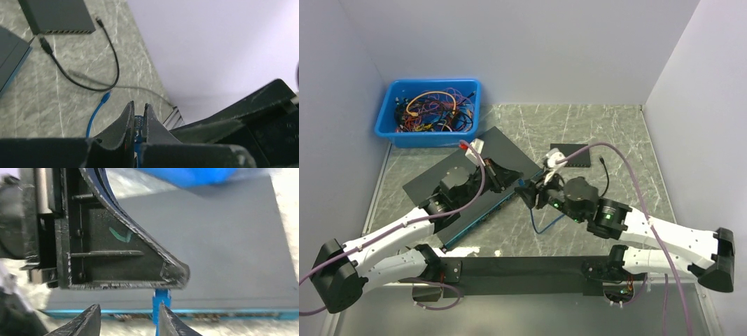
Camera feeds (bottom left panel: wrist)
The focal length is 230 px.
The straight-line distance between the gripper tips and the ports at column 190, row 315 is 250 millimetres.
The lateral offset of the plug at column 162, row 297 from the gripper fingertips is 24 millimetres to the right.
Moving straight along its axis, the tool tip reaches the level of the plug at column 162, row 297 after 18 millimetres.
